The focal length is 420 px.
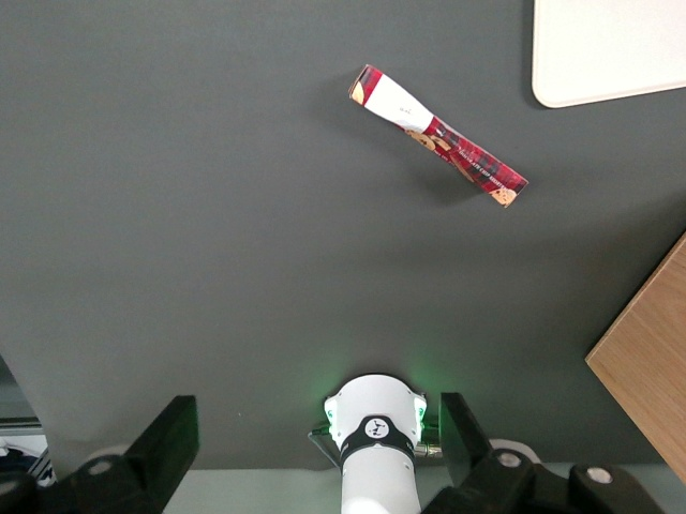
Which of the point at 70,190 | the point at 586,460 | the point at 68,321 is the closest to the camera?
the point at 70,190

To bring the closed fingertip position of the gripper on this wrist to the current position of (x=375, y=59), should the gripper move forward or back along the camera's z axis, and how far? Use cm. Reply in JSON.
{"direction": "forward", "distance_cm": 34.9}

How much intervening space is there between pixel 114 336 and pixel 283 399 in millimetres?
323

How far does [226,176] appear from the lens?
58.7 centimetres

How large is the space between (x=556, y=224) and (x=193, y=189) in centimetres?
53.1

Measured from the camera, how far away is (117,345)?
2.416ft

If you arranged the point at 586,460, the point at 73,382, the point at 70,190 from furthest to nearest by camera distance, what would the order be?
1. the point at 586,460
2. the point at 73,382
3. the point at 70,190

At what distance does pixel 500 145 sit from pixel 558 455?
0.657 m

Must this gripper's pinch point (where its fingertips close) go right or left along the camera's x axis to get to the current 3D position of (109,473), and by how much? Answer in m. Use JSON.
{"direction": "left", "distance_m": 0.045}

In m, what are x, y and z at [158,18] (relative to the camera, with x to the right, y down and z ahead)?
(-0.227, -0.295, 0.498)

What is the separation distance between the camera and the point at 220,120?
551mm

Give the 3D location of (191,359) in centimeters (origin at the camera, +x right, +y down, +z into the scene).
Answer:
(-27.9, 17.4, 74.6)

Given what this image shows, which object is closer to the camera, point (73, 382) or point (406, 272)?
point (406, 272)

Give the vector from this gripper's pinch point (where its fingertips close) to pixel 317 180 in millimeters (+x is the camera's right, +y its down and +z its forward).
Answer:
(-28, -168, 423)

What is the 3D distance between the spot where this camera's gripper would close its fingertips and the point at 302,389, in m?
0.640

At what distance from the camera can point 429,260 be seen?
641 mm

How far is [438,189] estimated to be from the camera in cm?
58.8

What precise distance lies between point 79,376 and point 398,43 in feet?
2.582

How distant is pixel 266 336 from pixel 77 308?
1.057ft

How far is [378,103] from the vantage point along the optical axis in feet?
1.499

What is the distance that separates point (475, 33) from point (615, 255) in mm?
390

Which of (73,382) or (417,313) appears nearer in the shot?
(417,313)

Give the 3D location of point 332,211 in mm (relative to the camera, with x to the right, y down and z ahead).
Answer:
(-19, -75, 607)

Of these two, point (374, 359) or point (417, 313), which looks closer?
point (417, 313)

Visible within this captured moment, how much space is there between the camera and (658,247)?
2.038ft

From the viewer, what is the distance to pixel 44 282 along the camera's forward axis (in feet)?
2.222

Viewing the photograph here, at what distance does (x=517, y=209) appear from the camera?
59.8 cm
